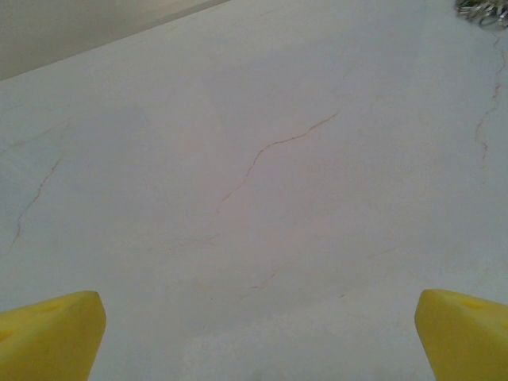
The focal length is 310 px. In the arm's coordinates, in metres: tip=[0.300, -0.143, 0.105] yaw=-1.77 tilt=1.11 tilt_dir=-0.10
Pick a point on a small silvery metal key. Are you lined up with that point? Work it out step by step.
Small silvery metal key: pixel (482, 15)
Going straight down, the gripper lands at: (293, 358)
Gap right in the picture ≈ 0.200 m
Gap up in the picture ≈ 0.277 m
Picture right, in the arm's axes = (cos(yaw), sin(yaw)) = (cos(-1.77), sin(-1.77)) = (-0.198, -0.980)
Picture up, in the arm's axes = (-sin(yaw), cos(yaw)) = (0.980, -0.198)
Move = gap right × picture right + gap up × picture up = 0.200 × (-0.198, -0.980) + 0.277 × (0.980, -0.198) = (0.232, -0.251) m
New position = tip + move = (0.300, -0.143) + (0.232, -0.251) = (0.532, -0.394) m
Distance to move = √(0.232² + (-0.251)²) = 0.342 m
Lined up (within 0.02 m)? 0.342 ≥ 0.02, so no
